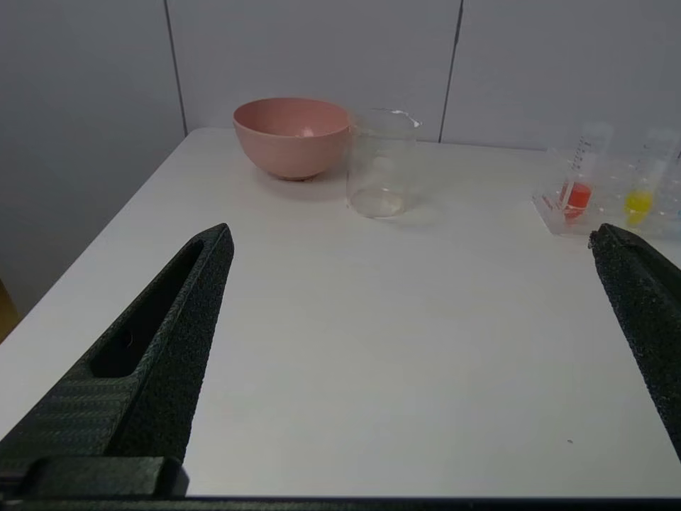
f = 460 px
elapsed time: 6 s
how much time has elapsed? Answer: 6 seconds
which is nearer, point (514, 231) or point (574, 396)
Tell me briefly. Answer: Of point (574, 396) and point (514, 231), the one nearer the lens is point (574, 396).
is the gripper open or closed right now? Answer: wide open
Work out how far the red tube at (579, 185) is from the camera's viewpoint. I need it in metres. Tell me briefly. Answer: Along the camera's viewing axis, the red tube at (579, 185) is 0.488 metres out.
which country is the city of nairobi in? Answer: nairobi is in kenya.
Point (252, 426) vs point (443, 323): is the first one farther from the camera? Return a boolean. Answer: false
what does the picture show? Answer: a white table with a pink bowl, a clear beaker and a rack of tubes holding coloured liquid, seen between two black gripper fingers.
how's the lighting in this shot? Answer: it's a bit dim and soft, but the scene is still easy to make out.
